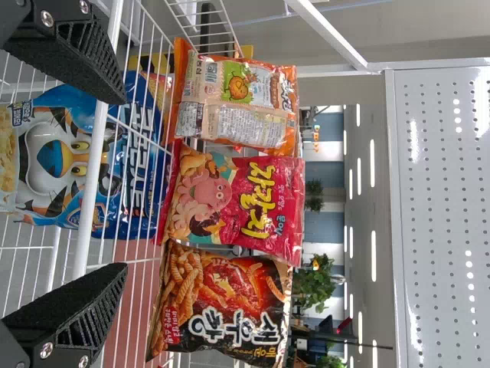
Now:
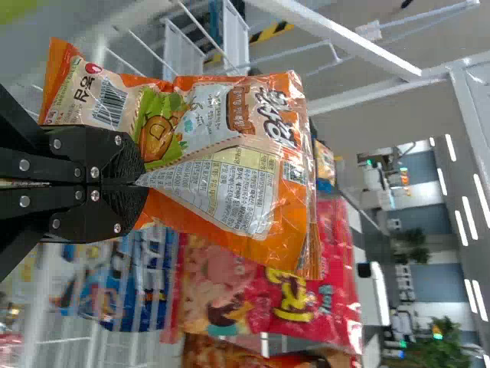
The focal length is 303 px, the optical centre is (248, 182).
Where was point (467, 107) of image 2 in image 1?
[390, 100]
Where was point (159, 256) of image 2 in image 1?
[144, 180]
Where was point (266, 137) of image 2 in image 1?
[282, 109]
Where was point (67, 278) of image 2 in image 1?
[54, 192]
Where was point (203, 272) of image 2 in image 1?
[191, 194]
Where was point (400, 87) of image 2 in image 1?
[349, 72]
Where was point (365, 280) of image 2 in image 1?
hidden
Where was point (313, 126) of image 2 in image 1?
hidden
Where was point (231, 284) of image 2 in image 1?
[212, 205]
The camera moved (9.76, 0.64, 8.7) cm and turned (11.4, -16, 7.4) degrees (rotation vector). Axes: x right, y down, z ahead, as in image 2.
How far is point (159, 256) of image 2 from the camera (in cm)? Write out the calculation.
In image 1: (144, 180)
Lens distortion: small
Corrected for the turn = (144, 180) rotated by (-11.4, 16, -7.4) degrees = (236, 247)
Shift in x = 236 - 159 = 77 px
Pixels from centre = 236 - 248 = -12 px
Depth = (focal length * move right - pixels from centre * move ahead) / shift = (303 * 9.76 - (-12) * 8.7) / 77 = (2957.28 - (-104.4)) / 77 = 3061.68 / 77 = 39.8 cm
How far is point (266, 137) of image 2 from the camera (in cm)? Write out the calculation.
In image 1: (282, 109)
Lens distortion: small
Corrected for the turn = (282, 109) rotated by (-11.4, 16, -7.4) degrees = (364, 158)
Shift in x = 364 - 266 = 98 px
Pixels from centre = 364 - 248 = 116 px
Depth = (focal length * move right - pixels from centre * move ahead) / shift = (303 * 9.76 - 116 * 8.7) / 98 = (2957.28 - 1009.2) / 98 = 1948.08 / 98 = 19.9 cm
